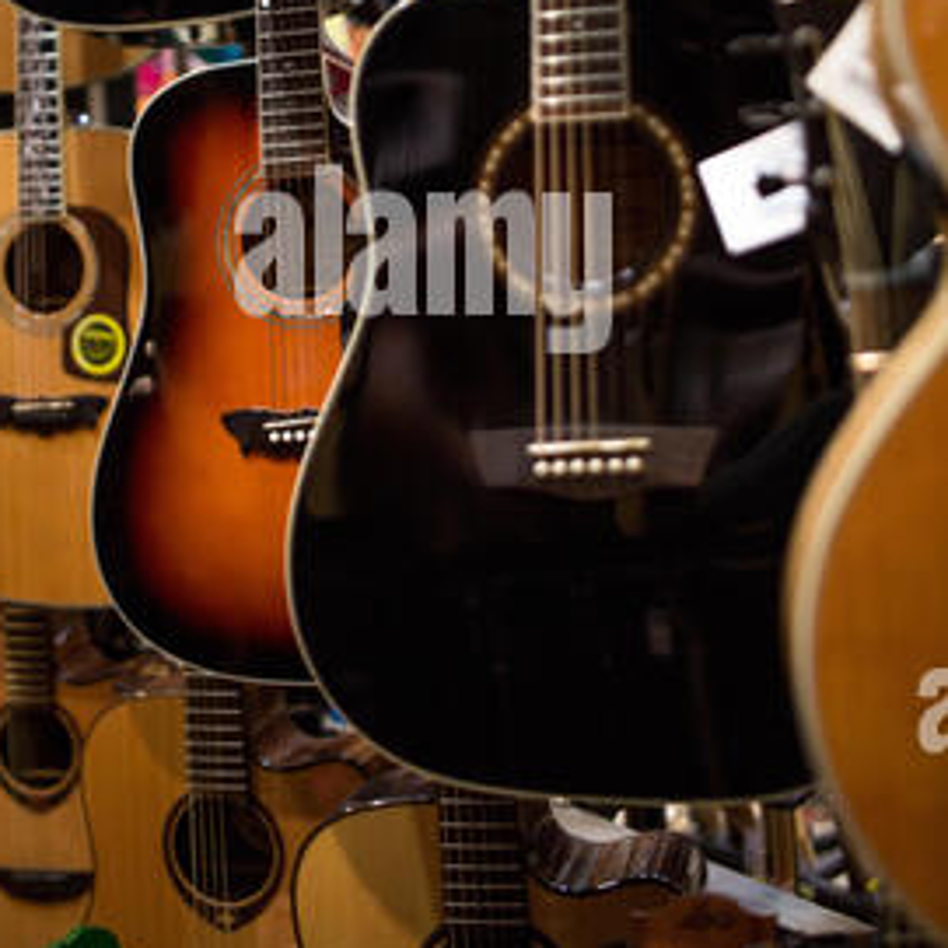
The natural wood acoustic guitar at (477, 925) lies at roughly 5.2 ft from the camera.
Of the paper hang tag at (855, 82) and the sunburst acoustic guitar at (222, 348), the lower depth value goes to the paper hang tag.
distance from the paper hang tag at (855, 82) to the natural wood acoustic guitar at (477, 925) is roughly 2.3 ft
The camera depth at point (533, 764) is 4.7 ft.
Between point (491, 61) and point (204, 799), the object deeper in the scene is point (204, 799).
Seen from the camera, the black acoustic guitar at (536, 453) lies at a depth of 4.7 ft.
From the viewpoint of this photo, point (432, 589) is 4.8 ft away.
From the black acoustic guitar at (536, 453) to the sunburst acoustic guitar at (222, 348) it is 1.4 ft.
